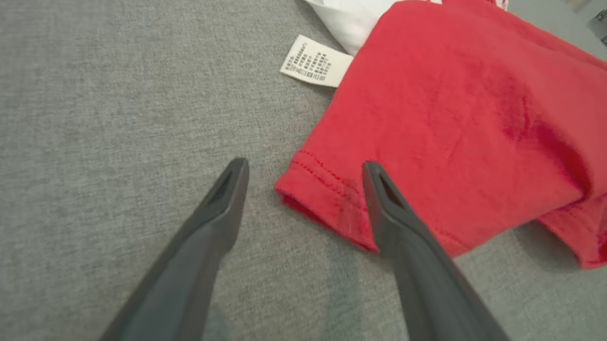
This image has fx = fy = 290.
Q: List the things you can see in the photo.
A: A red cloth item, white tags, a grey fabric surface and two dark gripper fingers.
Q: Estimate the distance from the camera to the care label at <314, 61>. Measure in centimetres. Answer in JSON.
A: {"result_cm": 13.9}
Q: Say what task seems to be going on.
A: Gripping a piece of red fabric
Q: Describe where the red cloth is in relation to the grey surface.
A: On top of it
